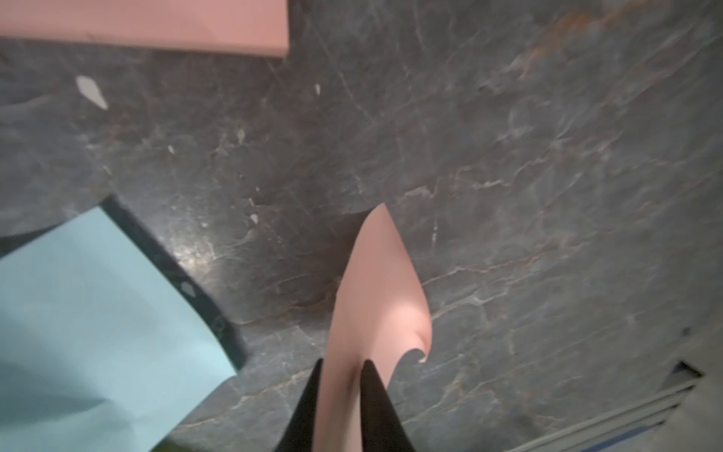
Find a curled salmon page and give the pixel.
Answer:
(379,293)

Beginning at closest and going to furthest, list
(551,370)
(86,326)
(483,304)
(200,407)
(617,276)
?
(86,326) → (200,407) → (483,304) → (617,276) → (551,370)

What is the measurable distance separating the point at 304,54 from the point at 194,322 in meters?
0.089

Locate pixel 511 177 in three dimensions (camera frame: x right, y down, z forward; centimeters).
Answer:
(6.7, -1.9, 10.3)

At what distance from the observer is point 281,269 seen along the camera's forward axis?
0.093m

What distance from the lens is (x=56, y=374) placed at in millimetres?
79

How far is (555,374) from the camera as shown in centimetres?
18.5

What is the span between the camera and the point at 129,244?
0.246 feet

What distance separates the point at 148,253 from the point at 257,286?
35 mm

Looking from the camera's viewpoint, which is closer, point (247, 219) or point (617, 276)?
point (247, 219)

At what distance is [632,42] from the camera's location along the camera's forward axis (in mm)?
93

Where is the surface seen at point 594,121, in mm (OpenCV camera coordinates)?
(100, -40, 102)

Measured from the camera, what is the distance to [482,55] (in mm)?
81

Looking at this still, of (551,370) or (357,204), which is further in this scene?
(551,370)

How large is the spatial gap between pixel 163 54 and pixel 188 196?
0.034 metres

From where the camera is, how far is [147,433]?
0.096 m

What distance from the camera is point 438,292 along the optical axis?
0.119 meters

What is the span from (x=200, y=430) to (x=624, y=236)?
23.5cm
